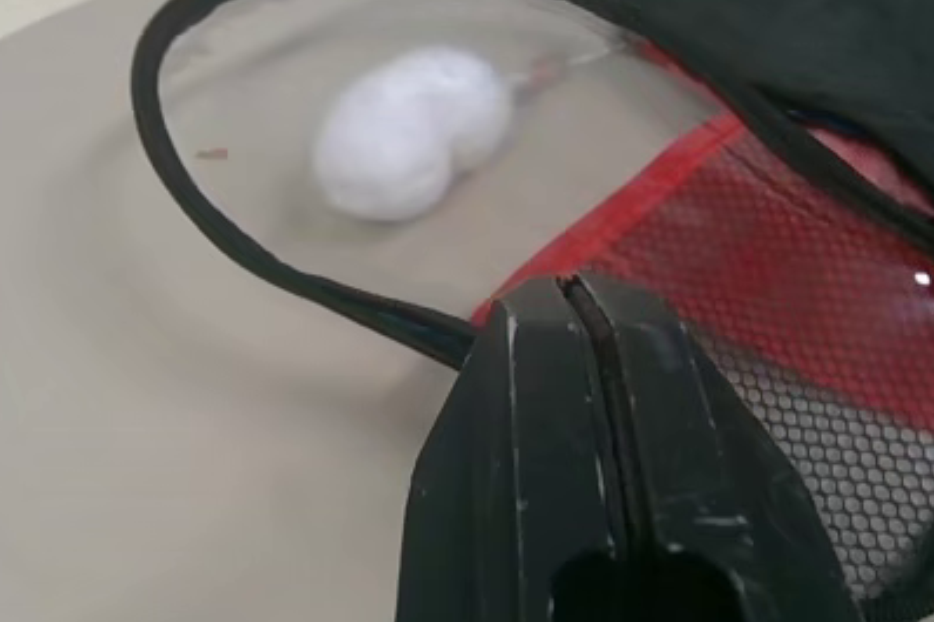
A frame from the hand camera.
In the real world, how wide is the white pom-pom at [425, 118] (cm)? approx. 3.7 cm
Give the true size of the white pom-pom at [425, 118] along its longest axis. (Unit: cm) approx. 6.1 cm
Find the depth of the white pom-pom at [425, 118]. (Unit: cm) approx. 24.9 cm
